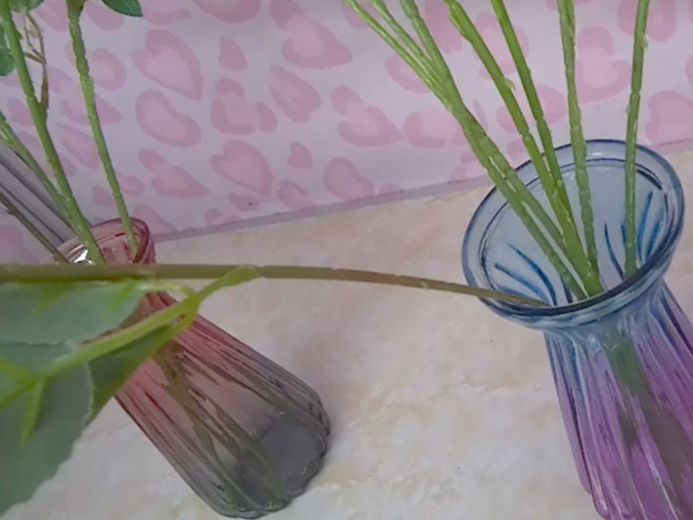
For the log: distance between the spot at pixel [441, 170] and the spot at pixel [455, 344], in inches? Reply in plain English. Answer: They're about 9.3 inches apart.
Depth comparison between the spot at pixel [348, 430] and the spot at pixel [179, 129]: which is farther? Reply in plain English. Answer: That's the spot at pixel [179, 129].
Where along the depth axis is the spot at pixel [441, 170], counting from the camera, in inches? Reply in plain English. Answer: Close to 28.9 inches.
